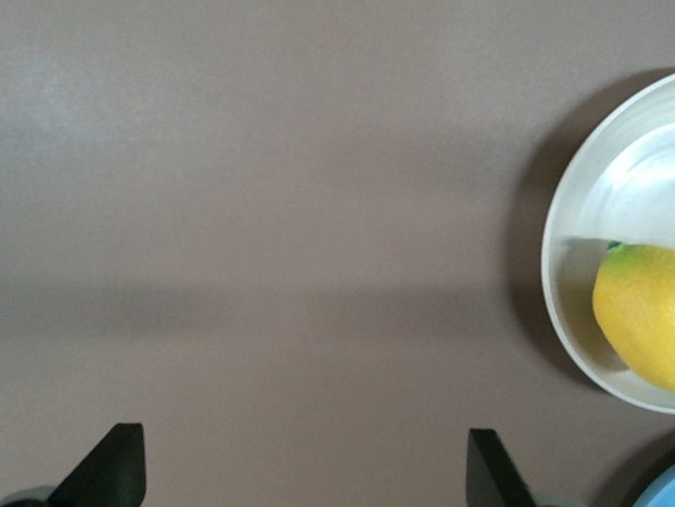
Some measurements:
Work out how the tool tip must move in its own frame to touch the lemon located at (x=670, y=317). Use cm. No need to be exact.
right 17, up 2 and forward 10
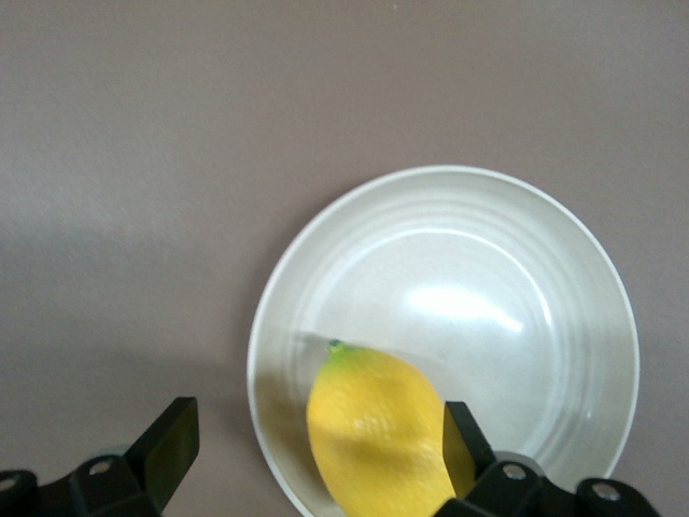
Work out how the tool tip must move in its own frame to touch the lemon located at (x=377, y=436). Use cm. No need to be exact.
right 2, down 0 and back 1
